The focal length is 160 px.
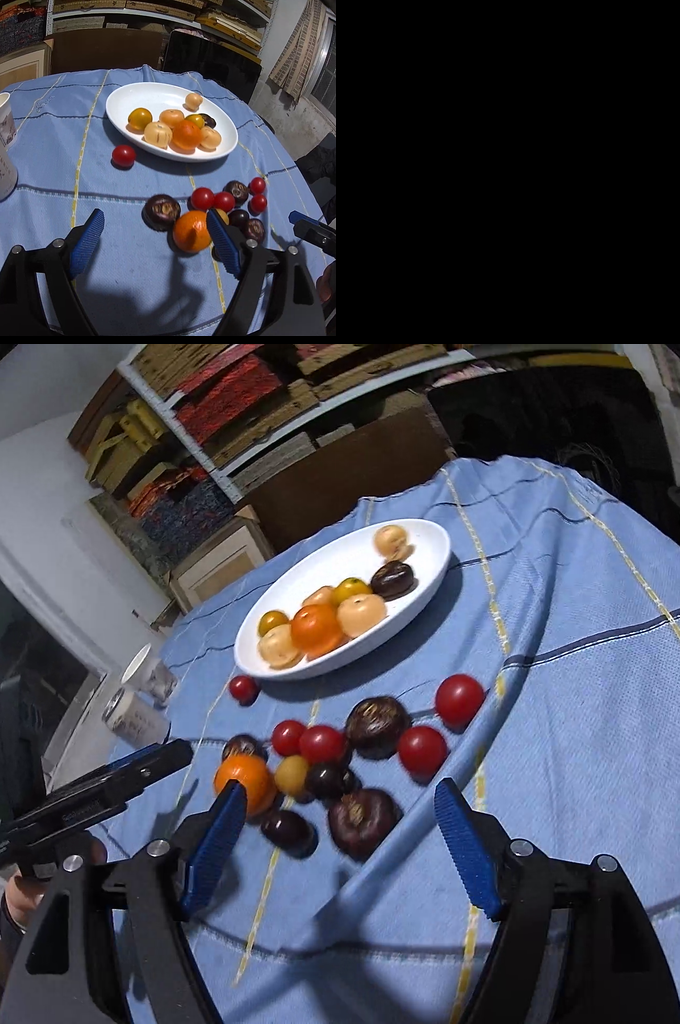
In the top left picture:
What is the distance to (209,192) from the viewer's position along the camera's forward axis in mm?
189

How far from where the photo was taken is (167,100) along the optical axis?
13.93 inches

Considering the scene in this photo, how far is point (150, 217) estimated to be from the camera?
0.161 m

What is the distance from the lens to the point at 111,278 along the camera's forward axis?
122mm

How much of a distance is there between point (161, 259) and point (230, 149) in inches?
7.38

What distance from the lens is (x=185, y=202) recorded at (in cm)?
20.2

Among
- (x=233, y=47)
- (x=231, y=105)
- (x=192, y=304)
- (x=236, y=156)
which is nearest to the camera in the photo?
(x=192, y=304)

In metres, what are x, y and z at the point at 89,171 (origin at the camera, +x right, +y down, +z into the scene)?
(-0.103, 0.004, 0.190)

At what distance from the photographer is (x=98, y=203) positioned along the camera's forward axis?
0.551 ft

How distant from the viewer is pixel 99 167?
0.199 meters

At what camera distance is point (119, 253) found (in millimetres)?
141

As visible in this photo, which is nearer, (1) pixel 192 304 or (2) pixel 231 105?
(1) pixel 192 304

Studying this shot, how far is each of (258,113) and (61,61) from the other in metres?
1.897

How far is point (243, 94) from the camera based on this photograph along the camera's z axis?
137.6cm

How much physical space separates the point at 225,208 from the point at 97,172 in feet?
0.559

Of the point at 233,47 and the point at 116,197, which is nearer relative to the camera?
the point at 116,197

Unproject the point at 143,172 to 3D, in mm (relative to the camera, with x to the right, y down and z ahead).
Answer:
(-33, 5, 214)

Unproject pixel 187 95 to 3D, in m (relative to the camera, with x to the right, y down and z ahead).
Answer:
(0.049, -0.170, 0.343)

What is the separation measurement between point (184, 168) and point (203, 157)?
0.128 ft

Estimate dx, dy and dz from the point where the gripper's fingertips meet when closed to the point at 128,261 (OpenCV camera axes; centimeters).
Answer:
(-2.7, 5.8, 0.9)

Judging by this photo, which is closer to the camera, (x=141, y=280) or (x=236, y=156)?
(x=141, y=280)

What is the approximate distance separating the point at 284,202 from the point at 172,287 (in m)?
0.268

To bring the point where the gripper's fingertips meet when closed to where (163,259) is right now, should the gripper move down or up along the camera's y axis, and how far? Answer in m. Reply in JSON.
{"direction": "down", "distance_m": 0.060}

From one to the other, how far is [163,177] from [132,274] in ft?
0.430

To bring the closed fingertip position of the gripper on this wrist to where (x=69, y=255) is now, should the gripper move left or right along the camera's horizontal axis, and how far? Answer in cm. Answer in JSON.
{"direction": "left", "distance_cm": 3.7}

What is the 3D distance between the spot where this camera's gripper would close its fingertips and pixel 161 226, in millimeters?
39

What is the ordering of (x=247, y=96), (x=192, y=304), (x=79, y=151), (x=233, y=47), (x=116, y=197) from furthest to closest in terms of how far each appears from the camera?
(x=247, y=96) → (x=233, y=47) → (x=79, y=151) → (x=116, y=197) → (x=192, y=304)
